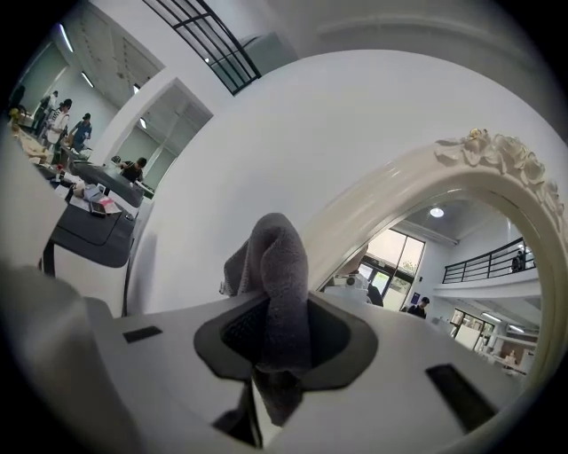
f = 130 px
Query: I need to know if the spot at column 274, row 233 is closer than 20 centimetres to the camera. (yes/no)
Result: yes
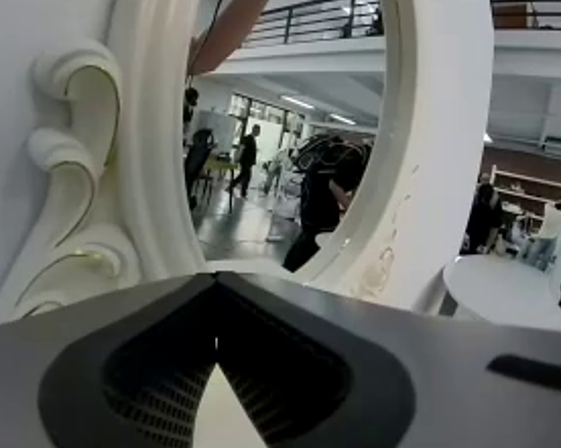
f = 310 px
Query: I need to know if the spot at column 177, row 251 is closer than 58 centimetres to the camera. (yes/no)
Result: yes
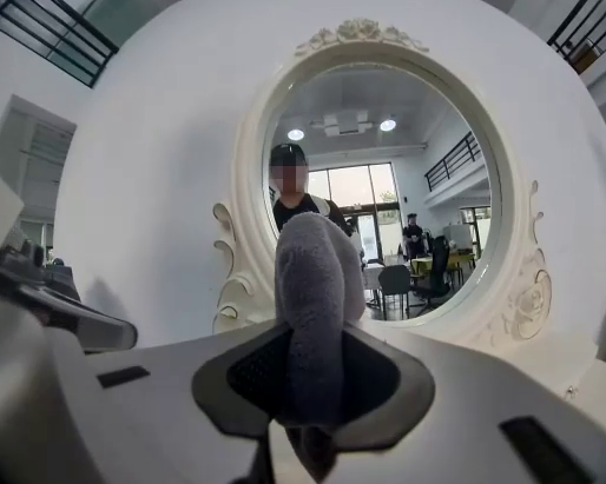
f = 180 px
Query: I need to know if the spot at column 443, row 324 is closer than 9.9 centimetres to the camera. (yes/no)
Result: no
